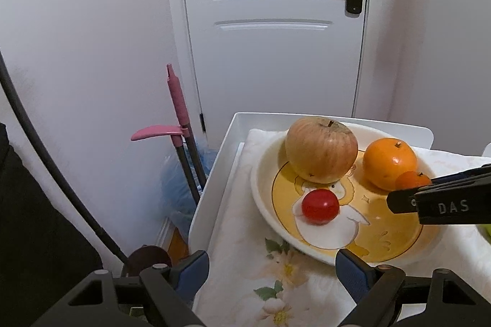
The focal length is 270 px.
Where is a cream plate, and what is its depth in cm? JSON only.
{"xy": [364, 228], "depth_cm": 24.2}
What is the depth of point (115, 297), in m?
0.072
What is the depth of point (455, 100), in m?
0.623
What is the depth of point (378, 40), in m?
0.953
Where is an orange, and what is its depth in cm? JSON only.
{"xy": [388, 158], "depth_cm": 24.7}
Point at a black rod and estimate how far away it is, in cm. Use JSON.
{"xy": [113, 249], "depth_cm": 43.9}
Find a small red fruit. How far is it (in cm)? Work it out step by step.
Location: (321, 207)
Endpoints: (304, 216), (336, 196)
Size in the image = √((336 − 304)² + (216 − 196)²) = 38 px
True size ≈ 3.4 cm
Depth = focal length × true size ÷ size in the image = 270 × 3.4 ÷ 38 = 24.2 cm
